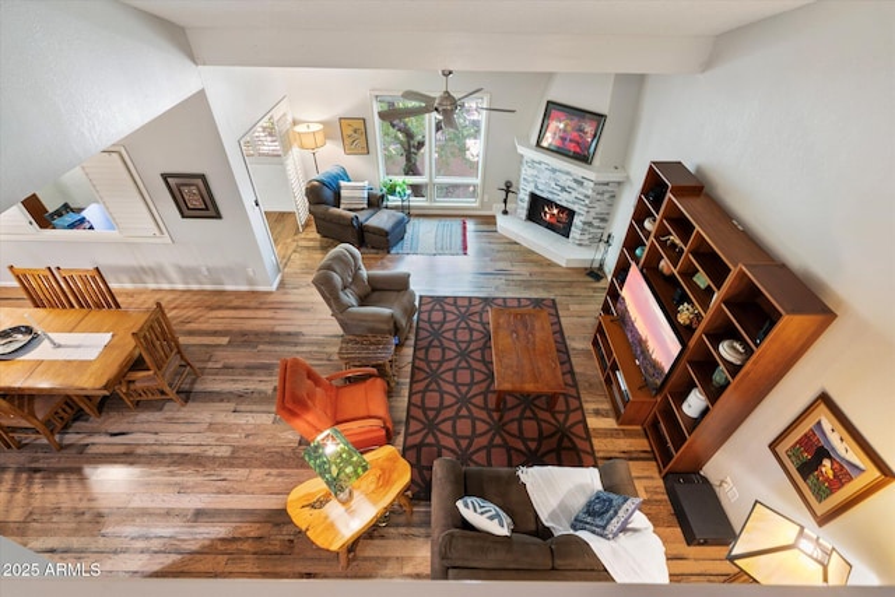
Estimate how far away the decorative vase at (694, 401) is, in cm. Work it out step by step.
Opposite edges: (701, 390), (683, 414)
Physical size ≈ 20.9 cm
Apparent size = √((701 - 683)² + (414 - 390)²) = 30 px
Focal length ≈ 400 px
Distance = focal length · physical size / apparent size = 400 · 20.9 / 30 = 278.7 cm
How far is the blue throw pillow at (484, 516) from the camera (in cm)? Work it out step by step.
Opposite edges: (455, 502), (513, 530)
Physical size ≈ 38.1 cm
Apparent size = √((513 - 455)² + (530 - 502)²) = 64 px
Distance = focal length · physical size / apparent size = 400 · 38.1 / 64 = 238.1 cm
